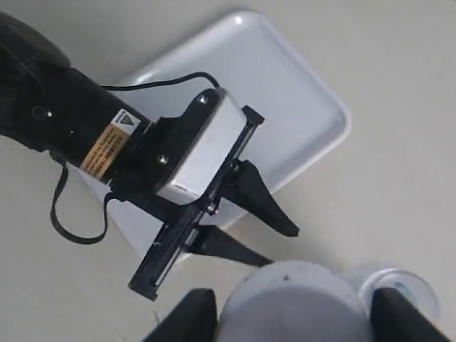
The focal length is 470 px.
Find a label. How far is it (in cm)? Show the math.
Position in the image: (113, 138)
Endpoints: (88, 173), (130, 114)
Size in pixels = √((130 - 88)² + (173 - 114)²) = 72 px
True size ≈ 4.6 cm
Depth = focal length × true size / size in pixels = 470 × 4.6 / 72 = 30.0 cm
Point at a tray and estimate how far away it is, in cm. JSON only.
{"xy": [242, 50], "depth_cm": 52.9}
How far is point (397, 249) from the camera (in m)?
0.47
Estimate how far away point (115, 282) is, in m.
0.45
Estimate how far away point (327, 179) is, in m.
0.49
